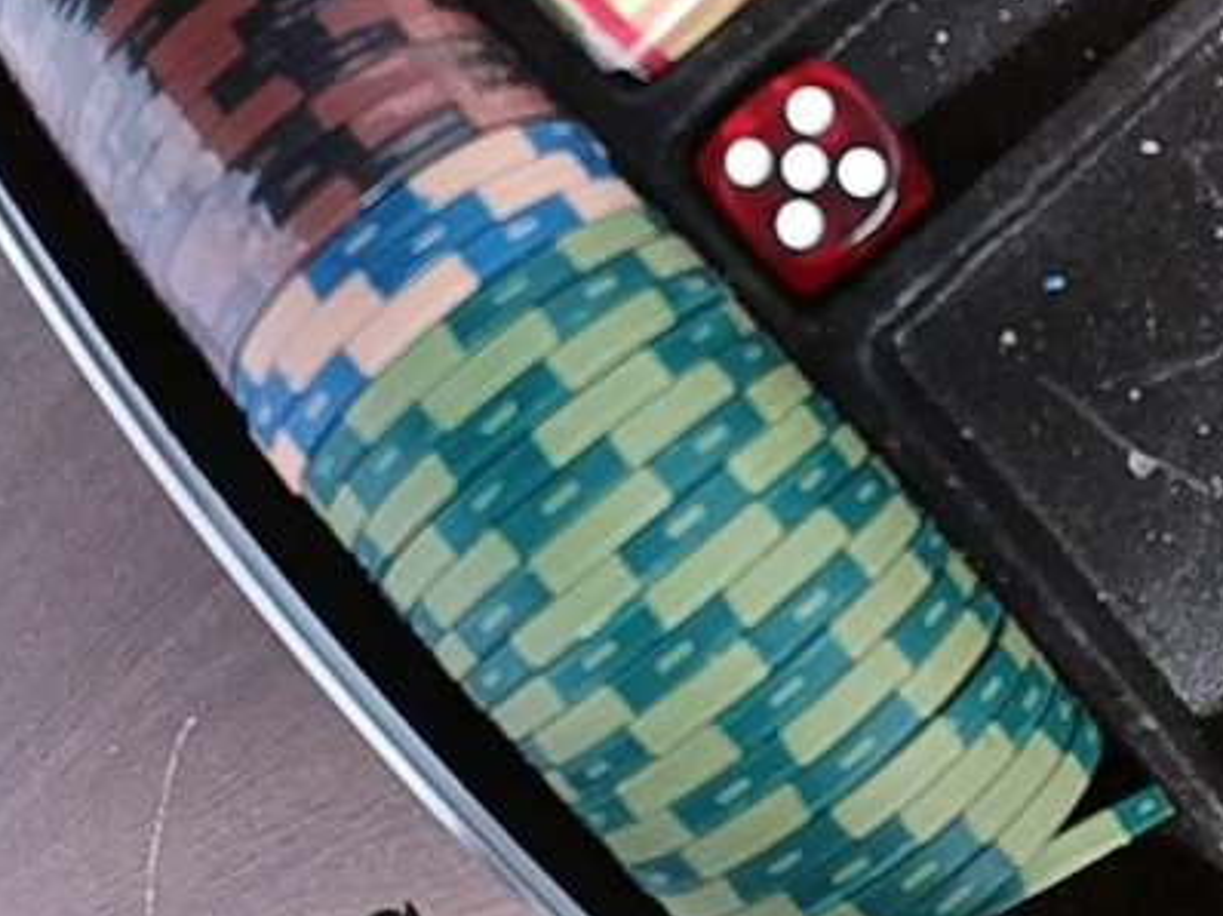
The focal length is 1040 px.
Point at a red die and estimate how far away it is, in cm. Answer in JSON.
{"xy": [809, 167], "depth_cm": 8.4}
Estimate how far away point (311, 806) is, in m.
0.135
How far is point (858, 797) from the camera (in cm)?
6.9
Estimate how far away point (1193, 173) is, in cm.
9.0
